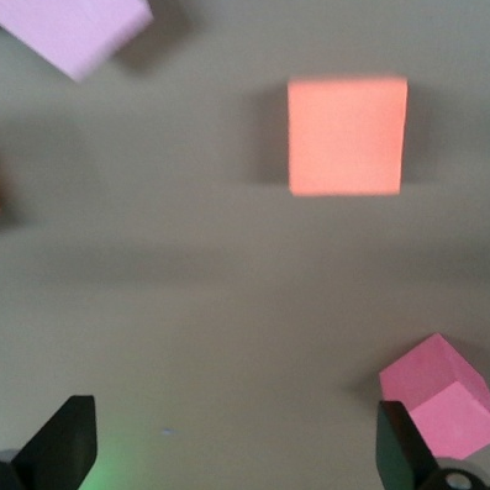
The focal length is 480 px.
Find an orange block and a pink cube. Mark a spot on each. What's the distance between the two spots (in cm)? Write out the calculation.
Orange block: at (346, 121), depth ≈ 25.4 cm
Pink cube: at (72, 0), depth ≈ 23.9 cm
Gap in the image plane ≈ 15.2 cm
Depth gap = 25.4 − 23.9 = 1.5 cm
Straight-line distance = √(gap in the image plane² + depth gap²) = √(15.2² + 1.5²) = 15.3 cm
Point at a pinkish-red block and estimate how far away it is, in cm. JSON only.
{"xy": [448, 399], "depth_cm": 31.9}
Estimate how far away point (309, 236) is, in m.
0.347
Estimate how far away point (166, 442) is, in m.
0.440
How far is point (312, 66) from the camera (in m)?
0.300
